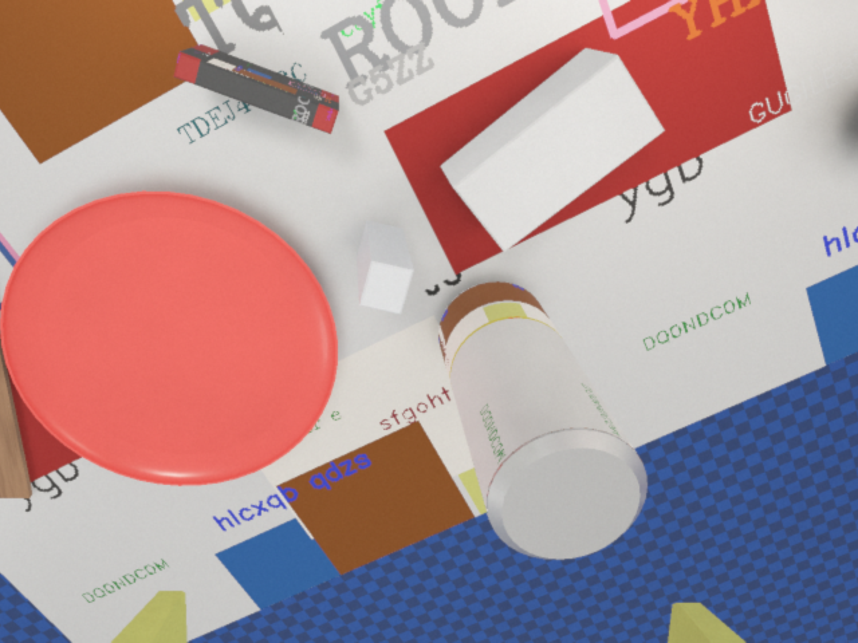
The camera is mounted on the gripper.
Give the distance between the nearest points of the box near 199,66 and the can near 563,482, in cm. 10
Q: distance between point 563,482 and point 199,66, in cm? 19
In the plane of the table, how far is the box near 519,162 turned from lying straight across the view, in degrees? 38
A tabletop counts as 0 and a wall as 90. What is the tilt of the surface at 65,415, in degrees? 25
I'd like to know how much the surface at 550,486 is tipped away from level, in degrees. 0
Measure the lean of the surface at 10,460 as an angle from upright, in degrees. 90
